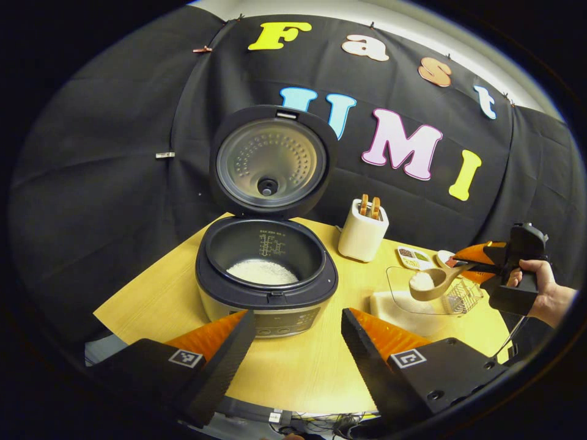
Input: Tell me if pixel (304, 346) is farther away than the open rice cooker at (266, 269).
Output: no
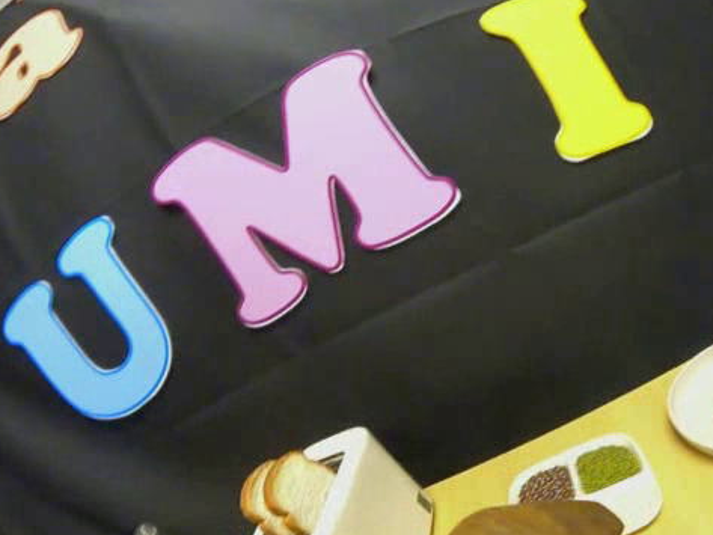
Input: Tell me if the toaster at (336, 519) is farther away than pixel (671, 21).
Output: no
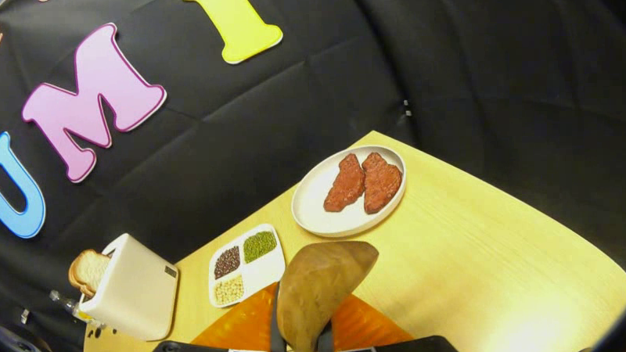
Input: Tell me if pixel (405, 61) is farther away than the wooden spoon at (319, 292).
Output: yes
